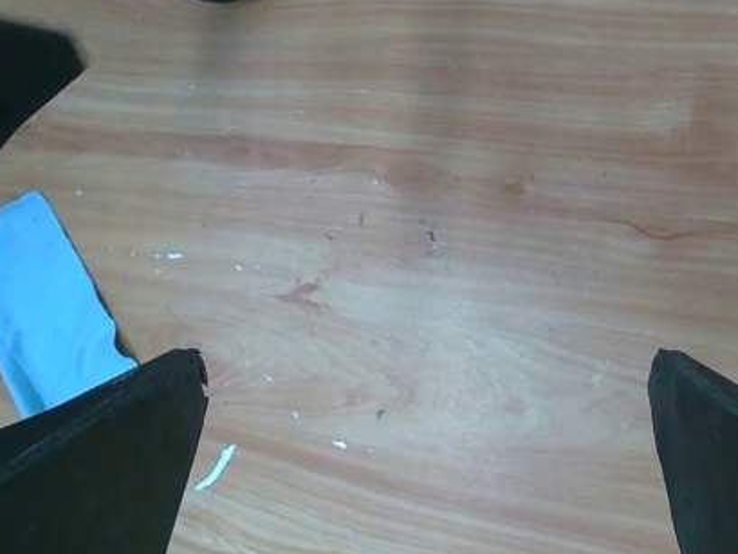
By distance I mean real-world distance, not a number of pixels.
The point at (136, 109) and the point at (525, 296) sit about 8.7 in from each other.
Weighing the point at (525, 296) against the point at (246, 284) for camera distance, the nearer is the point at (525, 296).
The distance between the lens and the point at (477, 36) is 12.6 in.
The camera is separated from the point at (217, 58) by 15.0 in.
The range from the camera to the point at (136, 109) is 15.9 in.
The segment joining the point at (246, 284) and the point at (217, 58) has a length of 4.3 in.
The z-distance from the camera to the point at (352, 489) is 14.1 in.
